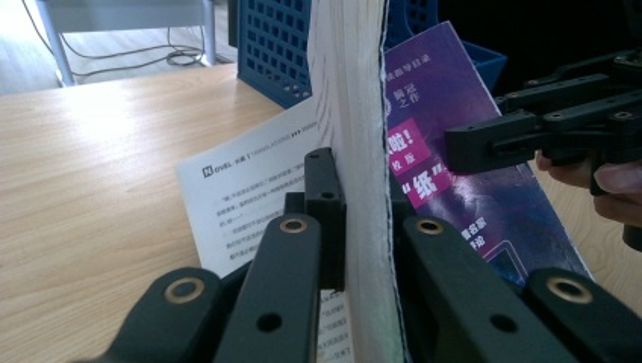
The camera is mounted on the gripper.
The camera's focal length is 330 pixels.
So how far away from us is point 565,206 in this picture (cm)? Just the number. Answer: 33.4
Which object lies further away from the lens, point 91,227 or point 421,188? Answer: point 91,227
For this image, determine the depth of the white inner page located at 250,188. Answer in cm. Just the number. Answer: 18.7
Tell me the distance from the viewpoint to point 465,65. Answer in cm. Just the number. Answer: 17.5
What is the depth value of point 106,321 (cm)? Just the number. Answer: 18.0
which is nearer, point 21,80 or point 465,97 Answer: point 465,97
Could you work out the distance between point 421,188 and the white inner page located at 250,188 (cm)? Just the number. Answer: 9.4
